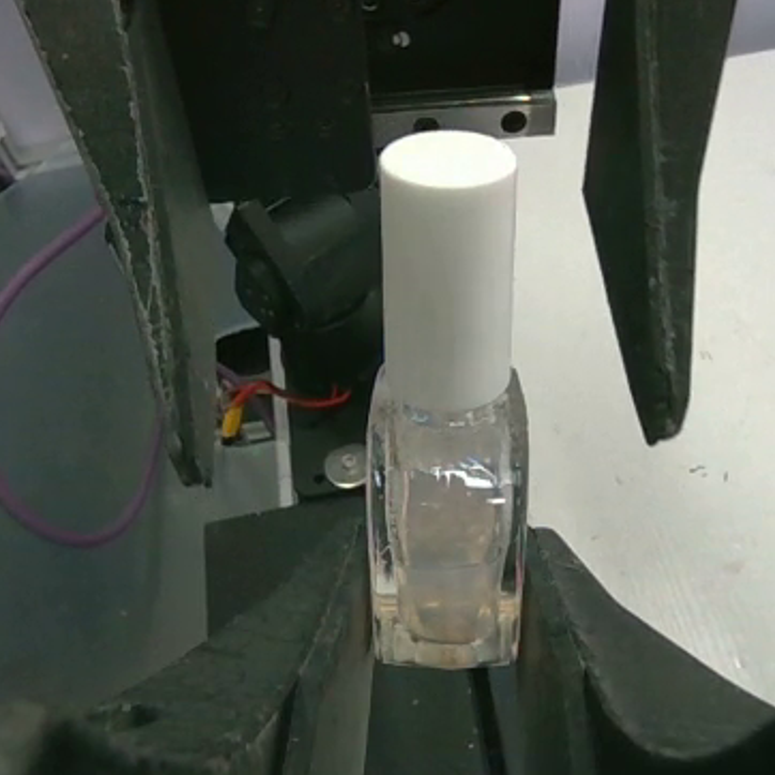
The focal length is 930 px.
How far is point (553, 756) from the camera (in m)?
0.088
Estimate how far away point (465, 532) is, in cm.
11.5
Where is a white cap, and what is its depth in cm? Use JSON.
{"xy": [446, 268], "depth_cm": 10.1}
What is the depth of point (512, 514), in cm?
11.8
